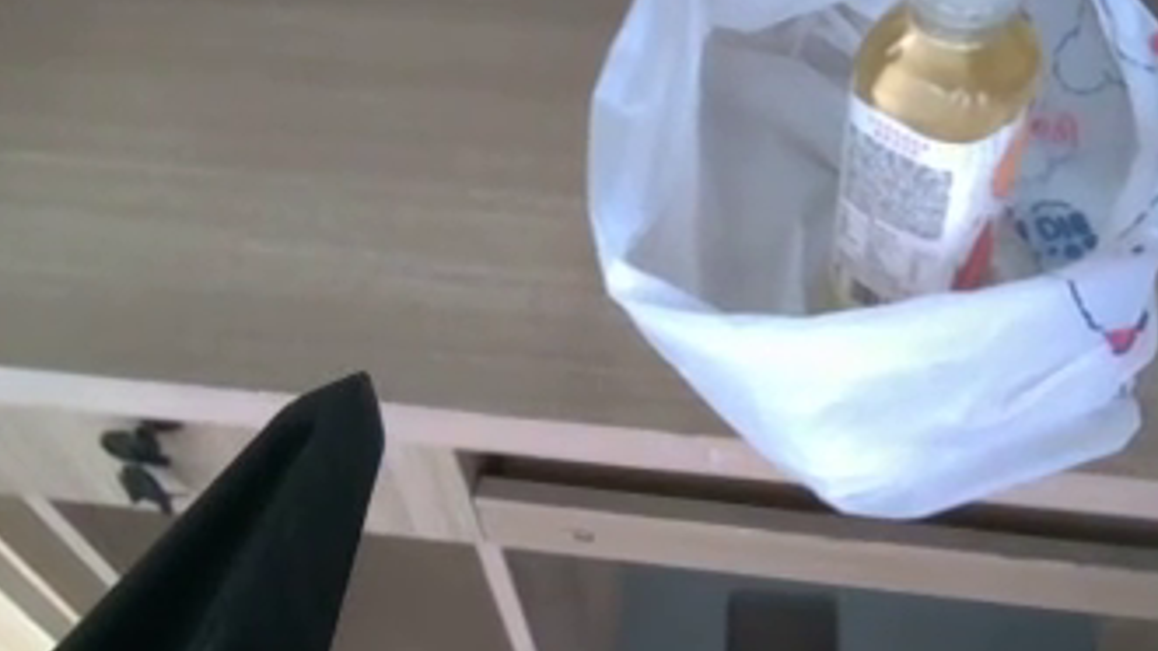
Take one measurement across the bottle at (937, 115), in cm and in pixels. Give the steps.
Actual span ≈ 6.3 cm
Endpoints: (850, 102), (1023, 129)
Span in pixels = sqrt((1023 - 850)^2 + (129 - 102)^2) = 175 px
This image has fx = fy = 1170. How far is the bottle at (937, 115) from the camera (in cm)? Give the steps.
Depth = focal length * actual span / span in pixels = 1170 * 6.3 / 175 = 42.1 cm
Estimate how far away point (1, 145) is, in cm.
57.8
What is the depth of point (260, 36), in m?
0.627
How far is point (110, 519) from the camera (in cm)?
73.7
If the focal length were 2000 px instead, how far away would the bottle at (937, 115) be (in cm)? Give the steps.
Depth = focal length * actual span / span in pixels = 2000 * 6.3 / 175 = 72.0 cm
